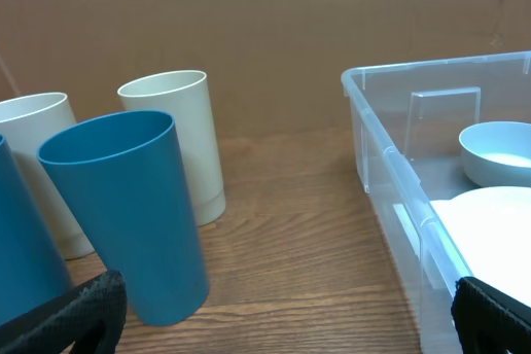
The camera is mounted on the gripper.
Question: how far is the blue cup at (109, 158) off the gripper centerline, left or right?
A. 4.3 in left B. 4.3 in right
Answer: A

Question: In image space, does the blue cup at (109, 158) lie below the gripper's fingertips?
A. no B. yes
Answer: A

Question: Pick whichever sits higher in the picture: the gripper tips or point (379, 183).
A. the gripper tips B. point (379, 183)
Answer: B

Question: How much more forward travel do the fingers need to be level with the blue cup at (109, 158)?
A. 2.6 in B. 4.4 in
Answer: B

